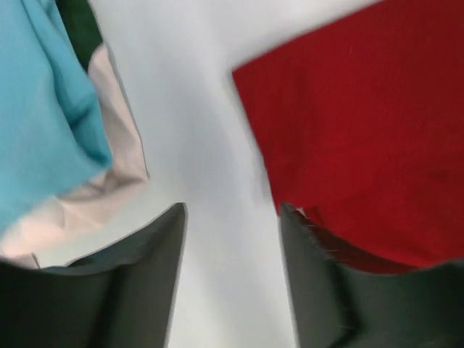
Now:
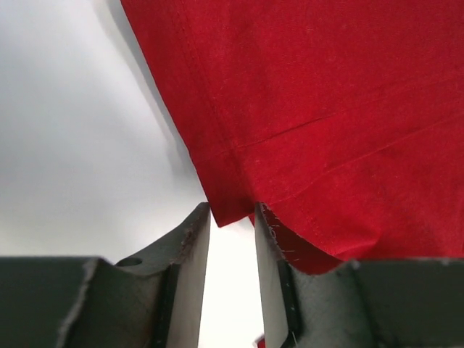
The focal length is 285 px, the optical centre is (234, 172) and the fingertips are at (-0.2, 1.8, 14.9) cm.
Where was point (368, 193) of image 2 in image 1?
[420, 214]
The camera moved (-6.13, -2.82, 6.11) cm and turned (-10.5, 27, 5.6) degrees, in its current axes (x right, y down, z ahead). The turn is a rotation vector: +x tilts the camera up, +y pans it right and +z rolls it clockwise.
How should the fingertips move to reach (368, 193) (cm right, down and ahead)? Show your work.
In image 1: (420, 214)
Lens distortion: small
With the camera's turn undone = (420, 214) rotated by (10.5, -27, -5.6) degrees = (264, 149)
Shift in x = 264 - 368 = -104 px
Pixels from centre = 264 - 234 = 30 px
Depth = (focal length * move right - pixels from centre * move ahead) / shift = (285 * (-6.13) - 30 * 6.11) / (-104) = (-1747.05 - 183.3) / (-104) = -1930.35 / (-104) = 18.6 cm
Right of the camera = (x - centre x) * depth / focal length = (368 - 234) * 18.6 / 285 = 8.7 cm
Down from the camera = (y - centre y) * depth / focal length = (193 - 172) * 18.6 / 285 = 1.4 cm
Offset = (right, down, depth) - fingertips = (8.7, 1.4, 18.6) - (-0.2, 1.8, 14.9) = (8.9, -0.4, 3.7) cm
Is that point where the fingertips would close? no
